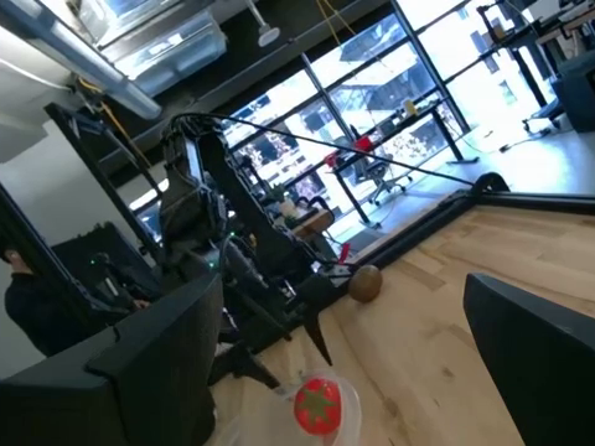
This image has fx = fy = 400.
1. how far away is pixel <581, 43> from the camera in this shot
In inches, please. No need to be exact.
124 in
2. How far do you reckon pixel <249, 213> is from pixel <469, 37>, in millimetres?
4230 mm
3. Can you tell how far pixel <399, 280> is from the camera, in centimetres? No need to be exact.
67 cm
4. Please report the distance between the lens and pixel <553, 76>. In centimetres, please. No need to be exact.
316 cm
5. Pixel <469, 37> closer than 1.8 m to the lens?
no
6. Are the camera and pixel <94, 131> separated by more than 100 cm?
yes
